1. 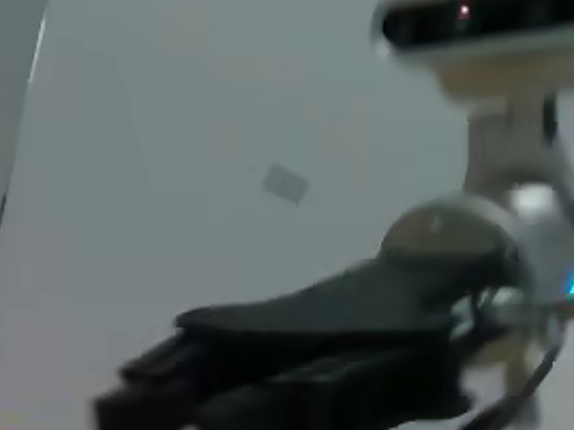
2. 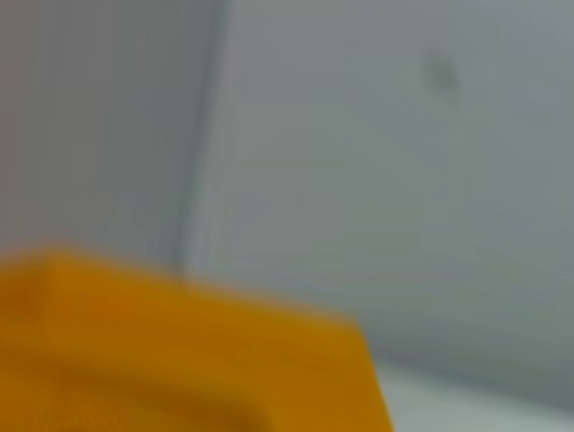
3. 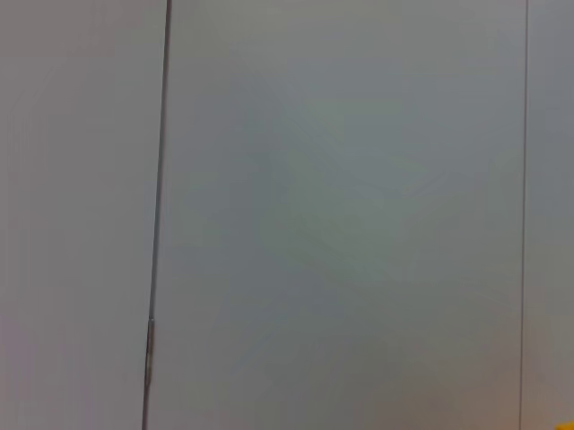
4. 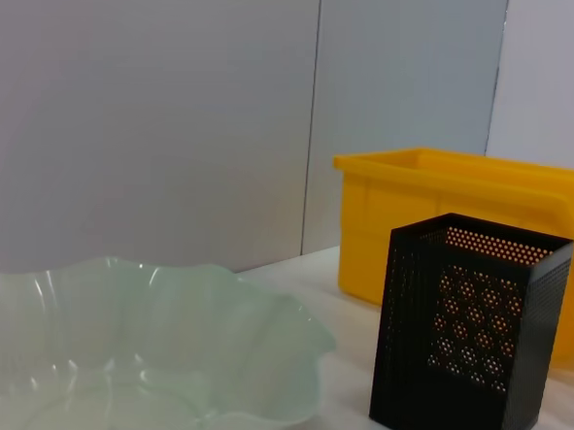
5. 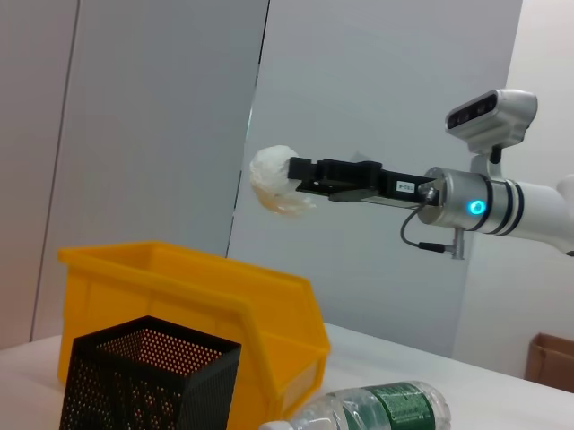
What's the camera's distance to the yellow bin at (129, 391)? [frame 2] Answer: Roughly 404 mm.
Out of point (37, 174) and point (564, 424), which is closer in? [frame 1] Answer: Point (37, 174).
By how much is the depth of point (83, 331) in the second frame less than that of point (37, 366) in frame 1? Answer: 400 mm.
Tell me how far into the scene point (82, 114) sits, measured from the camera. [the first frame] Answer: Roughly 948 mm.
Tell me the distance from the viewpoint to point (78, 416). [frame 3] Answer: Roughly 426 mm.
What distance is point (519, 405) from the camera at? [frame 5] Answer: Roughly 640 mm.
